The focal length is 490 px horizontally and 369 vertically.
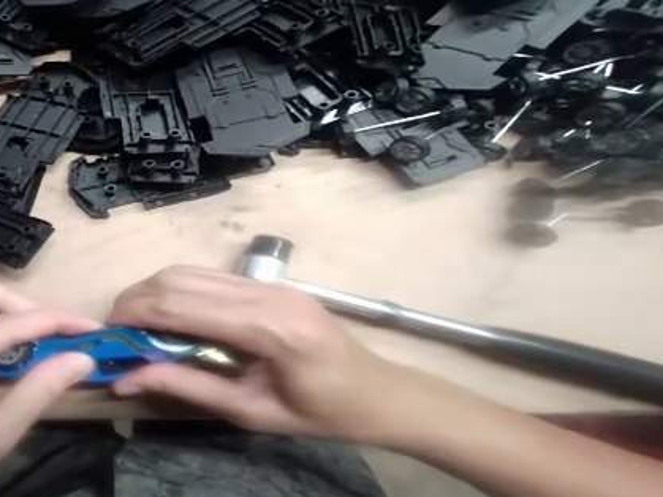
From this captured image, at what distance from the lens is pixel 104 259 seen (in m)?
0.28

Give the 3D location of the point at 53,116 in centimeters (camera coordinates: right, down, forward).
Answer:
(-16.0, -11.5, 28.3)

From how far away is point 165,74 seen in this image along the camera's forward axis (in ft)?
1.02

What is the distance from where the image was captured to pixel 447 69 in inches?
13.79

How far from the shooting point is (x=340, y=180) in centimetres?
35.3

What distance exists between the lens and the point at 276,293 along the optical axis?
9.12 inches

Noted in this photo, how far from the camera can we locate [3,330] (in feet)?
0.59

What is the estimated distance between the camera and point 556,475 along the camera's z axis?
270 millimetres

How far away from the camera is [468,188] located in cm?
37.9

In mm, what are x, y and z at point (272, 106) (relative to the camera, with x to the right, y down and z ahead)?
(-28, -107, 303)

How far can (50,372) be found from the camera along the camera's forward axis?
0.20 m
